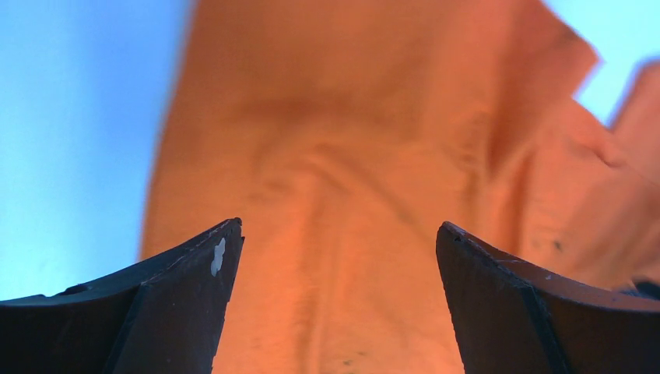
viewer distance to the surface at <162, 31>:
154mm
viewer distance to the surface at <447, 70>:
207mm
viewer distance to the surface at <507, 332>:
87mm
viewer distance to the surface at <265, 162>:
196mm
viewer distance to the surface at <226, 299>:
134mm
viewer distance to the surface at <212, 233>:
125mm
